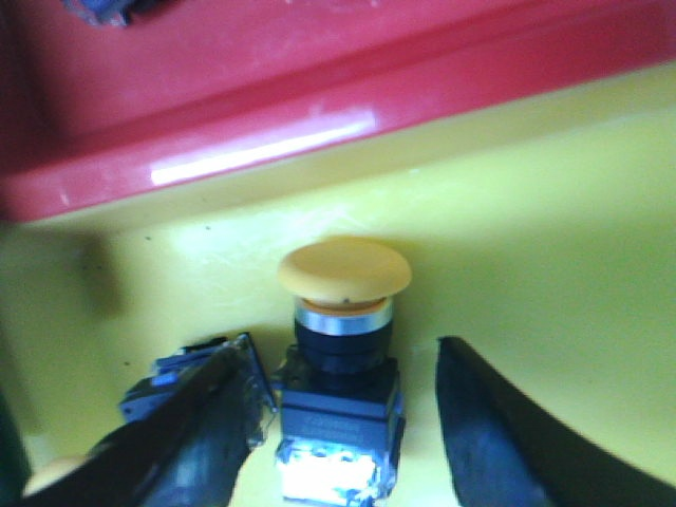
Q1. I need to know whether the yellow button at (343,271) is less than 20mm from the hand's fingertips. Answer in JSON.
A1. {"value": false}

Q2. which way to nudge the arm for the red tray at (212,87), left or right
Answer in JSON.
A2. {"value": "left"}

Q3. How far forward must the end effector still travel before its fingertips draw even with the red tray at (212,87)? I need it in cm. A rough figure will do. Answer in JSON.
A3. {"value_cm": 8}

